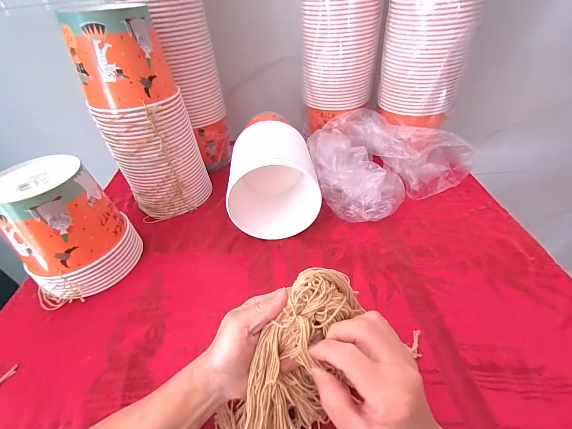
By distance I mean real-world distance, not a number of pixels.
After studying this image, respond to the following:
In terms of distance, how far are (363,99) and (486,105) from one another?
134.3 cm

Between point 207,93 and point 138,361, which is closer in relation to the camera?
point 138,361

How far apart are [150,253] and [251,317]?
36.2 cm

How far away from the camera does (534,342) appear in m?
0.357

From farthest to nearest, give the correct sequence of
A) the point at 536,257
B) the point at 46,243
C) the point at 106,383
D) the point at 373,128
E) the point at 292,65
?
the point at 292,65 > the point at 373,128 > the point at 536,257 > the point at 46,243 > the point at 106,383

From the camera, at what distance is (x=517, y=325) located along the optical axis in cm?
37.4

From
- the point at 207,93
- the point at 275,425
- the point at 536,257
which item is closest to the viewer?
the point at 275,425

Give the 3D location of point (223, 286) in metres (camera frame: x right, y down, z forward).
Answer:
(-0.107, 0.122, 0.470)

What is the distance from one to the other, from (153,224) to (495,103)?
1843 millimetres

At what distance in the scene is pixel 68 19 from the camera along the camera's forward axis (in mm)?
406

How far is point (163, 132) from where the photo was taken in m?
0.507

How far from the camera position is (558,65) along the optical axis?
1.297m

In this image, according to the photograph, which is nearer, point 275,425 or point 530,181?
point 275,425

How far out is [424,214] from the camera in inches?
22.01

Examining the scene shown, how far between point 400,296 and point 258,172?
1.203 ft

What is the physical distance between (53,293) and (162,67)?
0.423 meters

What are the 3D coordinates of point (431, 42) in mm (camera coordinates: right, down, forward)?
(275, -326, 523)

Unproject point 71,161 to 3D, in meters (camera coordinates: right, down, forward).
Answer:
(-0.335, -0.083, 0.432)

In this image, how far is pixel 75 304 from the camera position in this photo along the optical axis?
45.7cm

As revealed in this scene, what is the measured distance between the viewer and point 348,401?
215mm

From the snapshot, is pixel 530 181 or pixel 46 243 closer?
pixel 46 243

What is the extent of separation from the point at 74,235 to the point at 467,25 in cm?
73.9

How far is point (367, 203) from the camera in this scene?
537mm
